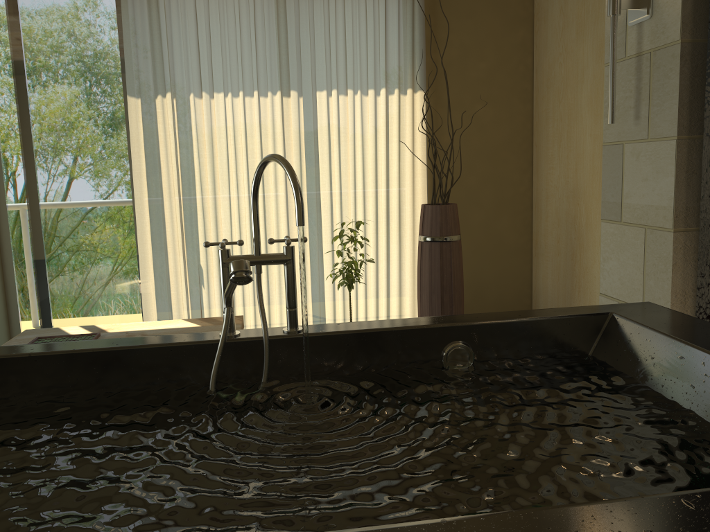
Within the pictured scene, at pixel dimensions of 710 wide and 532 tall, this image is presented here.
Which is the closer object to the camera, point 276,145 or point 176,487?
point 176,487

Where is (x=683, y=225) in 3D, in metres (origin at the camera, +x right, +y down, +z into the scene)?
(1.11, -0.11, 2.08)

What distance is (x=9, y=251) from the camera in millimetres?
3698

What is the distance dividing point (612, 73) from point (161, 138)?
2439 mm

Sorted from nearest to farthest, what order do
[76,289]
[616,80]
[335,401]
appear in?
[335,401] < [616,80] < [76,289]

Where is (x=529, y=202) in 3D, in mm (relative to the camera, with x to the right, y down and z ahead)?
(1119, -347, 3947)

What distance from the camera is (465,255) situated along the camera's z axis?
3.93m

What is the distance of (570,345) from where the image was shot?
5.55 feet

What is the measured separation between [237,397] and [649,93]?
1754 millimetres

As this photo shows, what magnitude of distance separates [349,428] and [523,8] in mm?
3298

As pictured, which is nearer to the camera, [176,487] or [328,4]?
[176,487]

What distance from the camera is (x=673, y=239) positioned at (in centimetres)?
209

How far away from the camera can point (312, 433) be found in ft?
4.10

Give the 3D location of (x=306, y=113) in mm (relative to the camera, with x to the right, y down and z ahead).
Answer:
(-286, -847, 3644)

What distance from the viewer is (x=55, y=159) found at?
12.0 feet

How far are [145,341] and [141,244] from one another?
85.8 inches

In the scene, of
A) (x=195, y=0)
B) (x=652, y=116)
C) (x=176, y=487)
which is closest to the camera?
(x=176, y=487)

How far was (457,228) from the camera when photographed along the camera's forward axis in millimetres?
3119

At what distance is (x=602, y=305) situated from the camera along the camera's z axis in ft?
5.83

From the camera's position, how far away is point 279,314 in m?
3.78

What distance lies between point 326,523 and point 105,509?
37 centimetres

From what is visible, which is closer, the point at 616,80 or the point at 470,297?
the point at 616,80

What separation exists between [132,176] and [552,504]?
3352mm
